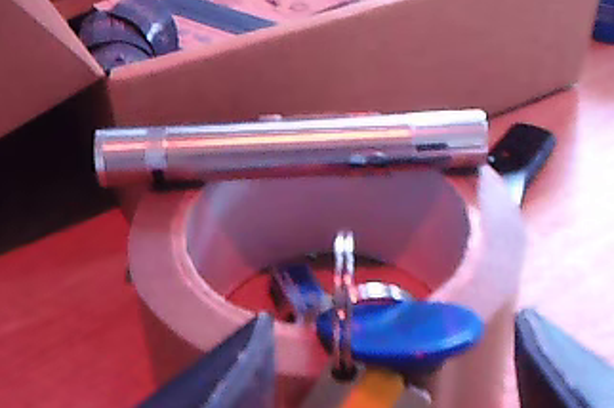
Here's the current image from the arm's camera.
So that the arms' paths don't cross, which object should the left-hand arm in the image handle, the silver tube or the brown tape roll? Answer in JSON.
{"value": "the brown tape roll"}
Pushed sideways the long way to the frame's border, which border does the brown tape roll hit, right or left? Answer in JSON.
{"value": "right"}
Taking image rows numbered from the bottom, is the row of the brown tape roll minus the row of the silver tube negative or positive? Answer in JSON.
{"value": "negative"}
